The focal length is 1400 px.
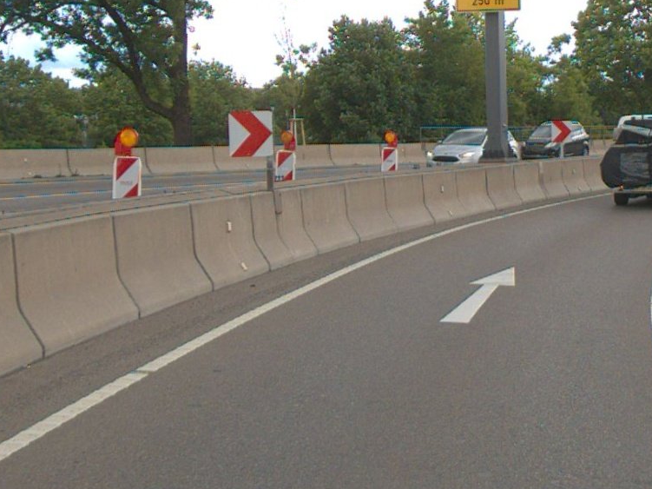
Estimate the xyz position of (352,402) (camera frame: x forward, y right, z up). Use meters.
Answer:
(8.25, 0.16, -0.87)

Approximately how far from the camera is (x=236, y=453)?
697 centimetres

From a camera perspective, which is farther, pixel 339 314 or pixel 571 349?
pixel 339 314

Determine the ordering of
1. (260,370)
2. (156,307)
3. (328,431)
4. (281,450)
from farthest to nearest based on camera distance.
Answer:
(156,307)
(260,370)
(328,431)
(281,450)

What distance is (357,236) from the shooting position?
19040mm

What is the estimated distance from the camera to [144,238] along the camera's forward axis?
39.6ft

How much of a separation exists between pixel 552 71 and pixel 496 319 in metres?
67.1

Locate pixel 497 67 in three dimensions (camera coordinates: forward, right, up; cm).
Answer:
(6830, 841, 831)

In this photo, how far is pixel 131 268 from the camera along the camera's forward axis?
1172 cm

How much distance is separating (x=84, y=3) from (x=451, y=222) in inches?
1239

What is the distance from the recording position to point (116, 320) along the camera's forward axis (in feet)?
35.6

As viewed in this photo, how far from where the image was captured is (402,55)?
64438 millimetres

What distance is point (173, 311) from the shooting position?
12.0 metres

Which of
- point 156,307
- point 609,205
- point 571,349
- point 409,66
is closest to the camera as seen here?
point 571,349

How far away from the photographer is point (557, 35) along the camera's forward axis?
7789 cm

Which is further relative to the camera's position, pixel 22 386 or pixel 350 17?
pixel 350 17

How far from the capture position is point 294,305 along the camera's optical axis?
1253 cm

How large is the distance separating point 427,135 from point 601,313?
52529 millimetres

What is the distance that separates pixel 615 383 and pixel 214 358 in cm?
275

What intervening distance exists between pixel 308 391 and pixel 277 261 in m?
7.16

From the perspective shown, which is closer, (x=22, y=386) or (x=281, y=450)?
(x=281, y=450)

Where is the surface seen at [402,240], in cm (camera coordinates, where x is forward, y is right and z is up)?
(1969, 107, 6)

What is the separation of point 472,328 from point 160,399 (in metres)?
3.75
